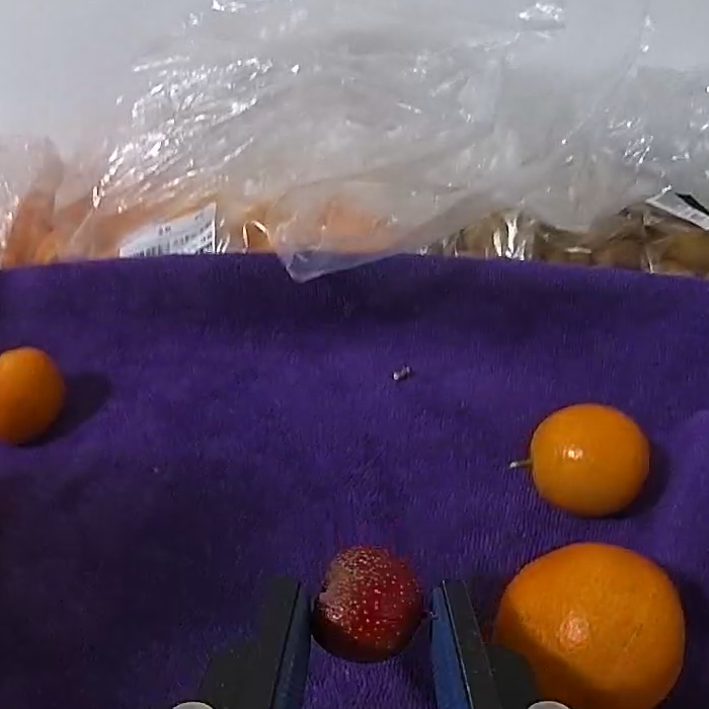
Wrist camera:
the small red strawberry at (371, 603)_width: 19 mm
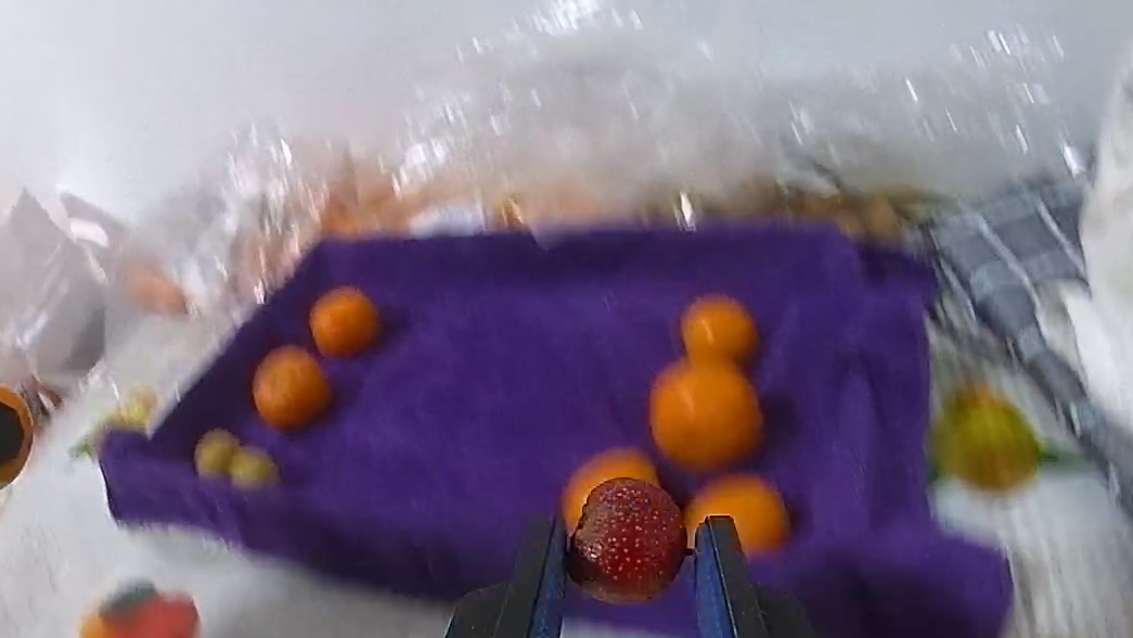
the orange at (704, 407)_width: 42 mm
